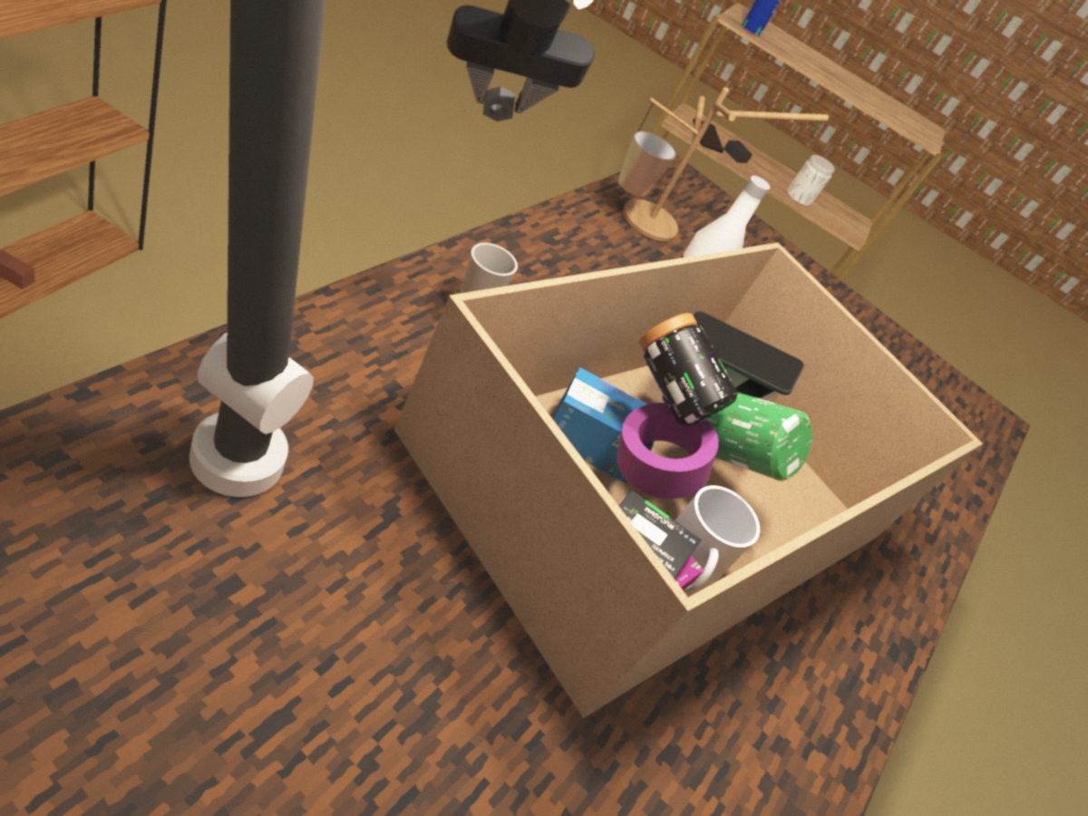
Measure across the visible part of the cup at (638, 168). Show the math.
True span ≈ 11.5 cm
Edge pixels: (625, 189), (660, 137)
Span in the image = √((660 - 625)² + (189 - 137)²) = 63 px
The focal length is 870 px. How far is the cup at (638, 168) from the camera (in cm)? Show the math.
Depth = focal length × true span / span in the image = 870 × 11.5 / 63 = 158.8 cm
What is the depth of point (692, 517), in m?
1.002
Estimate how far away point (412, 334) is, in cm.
117.7
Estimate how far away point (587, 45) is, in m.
0.844
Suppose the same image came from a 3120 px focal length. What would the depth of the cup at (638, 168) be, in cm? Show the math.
Depth = focal length × true span / span in the image = 3120 × 11.5 / 63 = 569.5 cm
